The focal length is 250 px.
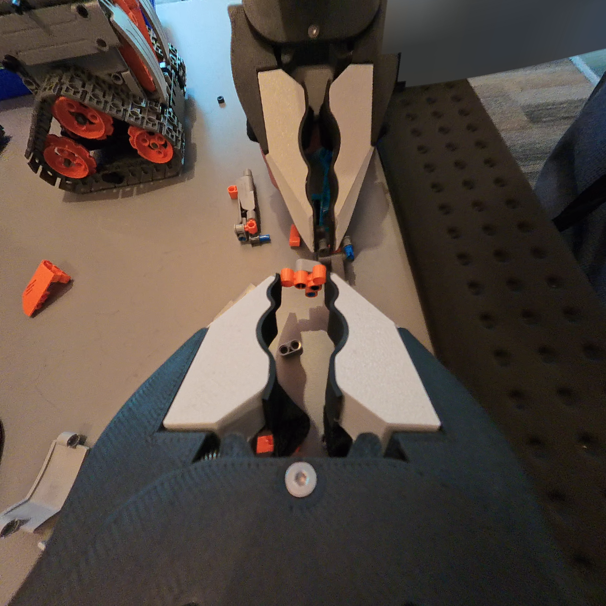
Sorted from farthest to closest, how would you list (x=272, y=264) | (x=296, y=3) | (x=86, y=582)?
(x=272, y=264) > (x=296, y=3) > (x=86, y=582)

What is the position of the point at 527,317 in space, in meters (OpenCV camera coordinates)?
(0.131, 0.008, 0.148)

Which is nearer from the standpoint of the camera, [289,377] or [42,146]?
[289,377]

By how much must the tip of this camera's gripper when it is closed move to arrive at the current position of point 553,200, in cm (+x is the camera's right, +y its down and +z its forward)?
(20.9, -7.0, 6.0)

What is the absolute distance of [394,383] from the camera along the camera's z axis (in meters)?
0.07

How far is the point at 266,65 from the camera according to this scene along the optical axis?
0.461 ft

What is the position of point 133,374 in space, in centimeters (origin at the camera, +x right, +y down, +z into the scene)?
(-11.5, 4.9, 17.3)

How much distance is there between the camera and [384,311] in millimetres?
178

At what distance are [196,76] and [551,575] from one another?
18.28 inches

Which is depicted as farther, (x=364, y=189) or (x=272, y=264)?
(x=364, y=189)

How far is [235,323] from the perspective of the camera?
96 millimetres

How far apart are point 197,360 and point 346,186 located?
12.9 cm

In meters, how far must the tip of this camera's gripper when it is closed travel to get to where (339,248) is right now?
0.04

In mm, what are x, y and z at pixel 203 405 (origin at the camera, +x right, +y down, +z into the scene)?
(-26, 27, 67)

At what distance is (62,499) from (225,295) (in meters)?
0.15

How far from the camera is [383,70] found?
0.14 meters

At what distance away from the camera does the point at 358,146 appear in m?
0.15

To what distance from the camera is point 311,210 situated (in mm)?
158

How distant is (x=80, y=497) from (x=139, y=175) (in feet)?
0.92

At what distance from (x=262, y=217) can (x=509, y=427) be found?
0.22 m

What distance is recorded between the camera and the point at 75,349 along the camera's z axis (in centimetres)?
18.4

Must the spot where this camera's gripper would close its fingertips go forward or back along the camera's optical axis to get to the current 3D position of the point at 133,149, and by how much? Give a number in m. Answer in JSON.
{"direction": "forward", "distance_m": 0.116}

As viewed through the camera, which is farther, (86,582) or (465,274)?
(465,274)

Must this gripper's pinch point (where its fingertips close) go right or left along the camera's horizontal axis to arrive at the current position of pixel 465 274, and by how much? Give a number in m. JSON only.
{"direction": "right", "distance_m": 0.104}

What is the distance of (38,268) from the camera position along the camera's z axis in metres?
0.20

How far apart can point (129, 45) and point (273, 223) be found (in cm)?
17.7

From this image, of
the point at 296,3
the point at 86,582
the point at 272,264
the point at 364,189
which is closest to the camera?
the point at 86,582
